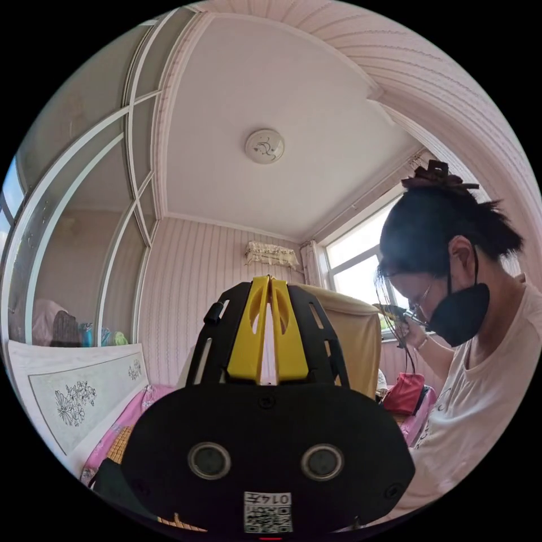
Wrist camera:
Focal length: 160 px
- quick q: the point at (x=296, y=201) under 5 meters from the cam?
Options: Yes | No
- Yes
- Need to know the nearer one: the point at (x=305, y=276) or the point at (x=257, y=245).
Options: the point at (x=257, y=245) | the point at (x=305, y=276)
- the point at (x=257, y=245)
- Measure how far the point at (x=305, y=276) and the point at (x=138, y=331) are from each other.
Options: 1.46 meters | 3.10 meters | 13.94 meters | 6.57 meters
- 3.10 meters
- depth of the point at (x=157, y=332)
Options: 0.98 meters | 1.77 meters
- 1.77 meters
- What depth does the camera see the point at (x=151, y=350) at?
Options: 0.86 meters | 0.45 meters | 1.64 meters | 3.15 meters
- 1.64 meters
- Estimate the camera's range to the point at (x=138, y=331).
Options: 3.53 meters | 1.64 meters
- 1.64 meters
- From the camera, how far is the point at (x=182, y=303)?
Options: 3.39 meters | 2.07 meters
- 2.07 meters
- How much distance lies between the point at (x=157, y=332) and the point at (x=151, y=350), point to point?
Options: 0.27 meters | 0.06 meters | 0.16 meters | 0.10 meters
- 0.27 meters
